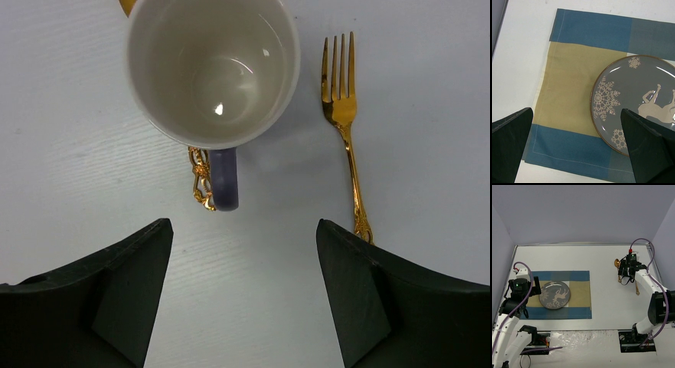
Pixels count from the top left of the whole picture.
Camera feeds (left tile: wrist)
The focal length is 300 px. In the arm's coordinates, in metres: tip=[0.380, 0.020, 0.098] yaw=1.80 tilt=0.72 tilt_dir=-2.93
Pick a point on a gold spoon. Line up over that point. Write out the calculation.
Gold spoon: pixel (201, 183)
Where the gripper would land: (242, 193)
Offset right in the image ≈ -0.032 m
Offset up in the image ≈ 0.008 m
Image right, in the arm's axes = (cos(yaw), sin(yaw)) = (cos(1.80), sin(1.80)) = (-0.227, 0.974)
Image up, in the arm's axes = (-sin(yaw), cos(yaw)) = (-0.974, -0.227)
Move = offset right × image right + offset up × image up = -0.032 × (-0.227, 0.974) + 0.008 × (-0.974, -0.227) = (-0.001, -0.033) m
Goal = tip + move = (0.380, 0.020) + (-0.001, -0.033) = (0.379, -0.013) m
Distance to move = √((-0.001)² + (-0.033)²) = 0.033 m
Lined up before the move (within 0.02 m)? 0.033 ≥ 0.02, so no
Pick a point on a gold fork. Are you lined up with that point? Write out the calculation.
Gold fork: pixel (344, 138)
Where the gripper would land: (242, 193)
Offset right in the image ≈ 0.080 m
Offset up in the image ≈ 0.044 m
Image right, in the arm's axes = (cos(yaw), sin(yaw)) = (cos(1.80), sin(1.80)) = (-0.227, 0.974)
Image up, in the arm's axes = (-sin(yaw), cos(yaw)) = (-0.974, -0.227)
Move = offset right × image right + offset up × image up = 0.080 × (-0.227, 0.974) + 0.044 × (-0.974, -0.227) = (-0.061, 0.068) m
Goal = tip + move = (0.380, 0.020) + (-0.061, 0.068) = (0.319, 0.088) m
Distance to move = √((-0.061)² + 0.068²) = 0.091 m
Lined up (within 0.02 m)? 0.091 ≥ 0.02, so no
